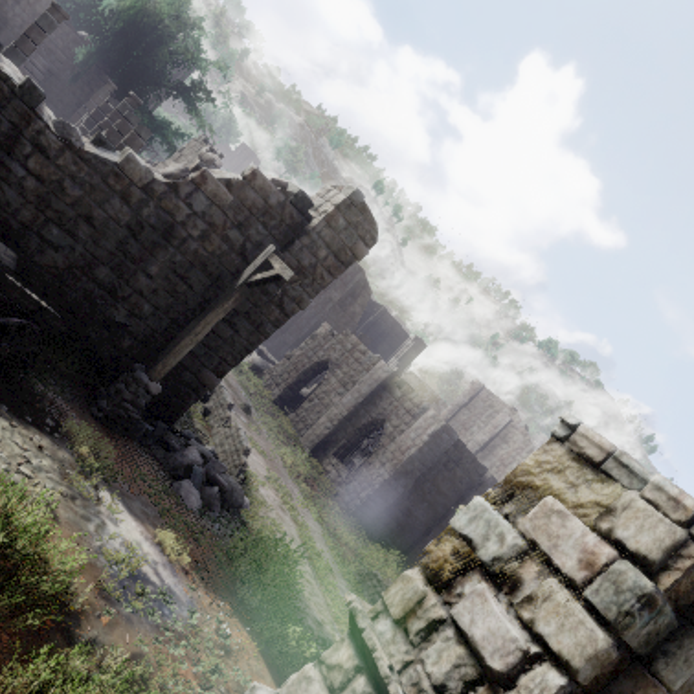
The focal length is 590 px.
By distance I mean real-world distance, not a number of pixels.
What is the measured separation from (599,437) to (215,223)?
938 centimetres

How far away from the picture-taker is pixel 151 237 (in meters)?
12.9

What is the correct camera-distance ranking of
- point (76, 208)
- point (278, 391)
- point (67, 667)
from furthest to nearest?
point (278, 391)
point (76, 208)
point (67, 667)

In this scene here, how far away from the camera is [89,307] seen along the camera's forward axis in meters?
13.0

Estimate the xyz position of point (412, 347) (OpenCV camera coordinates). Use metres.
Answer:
(7.23, 0.48, 63.02)

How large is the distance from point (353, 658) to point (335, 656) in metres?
0.32

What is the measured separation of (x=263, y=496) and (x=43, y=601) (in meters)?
10.2

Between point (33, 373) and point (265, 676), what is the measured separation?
6.69 metres

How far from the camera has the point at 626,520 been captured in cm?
586

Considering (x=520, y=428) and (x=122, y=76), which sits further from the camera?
(x=520, y=428)

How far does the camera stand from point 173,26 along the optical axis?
130ft

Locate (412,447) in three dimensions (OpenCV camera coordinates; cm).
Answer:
(287, 440, 2469)

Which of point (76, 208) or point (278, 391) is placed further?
point (278, 391)

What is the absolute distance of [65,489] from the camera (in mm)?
8464

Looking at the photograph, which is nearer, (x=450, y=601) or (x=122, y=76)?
(x=450, y=601)

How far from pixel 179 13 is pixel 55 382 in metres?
34.8

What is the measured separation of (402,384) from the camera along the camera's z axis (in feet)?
92.1

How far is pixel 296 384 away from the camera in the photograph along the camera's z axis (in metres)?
33.6

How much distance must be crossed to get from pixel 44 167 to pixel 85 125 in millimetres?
19864

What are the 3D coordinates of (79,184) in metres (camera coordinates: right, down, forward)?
(-4.93, -2.91, 12.07)

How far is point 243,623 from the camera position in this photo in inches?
372

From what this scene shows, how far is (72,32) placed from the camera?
36301 mm

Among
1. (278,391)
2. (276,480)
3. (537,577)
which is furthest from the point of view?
(278,391)
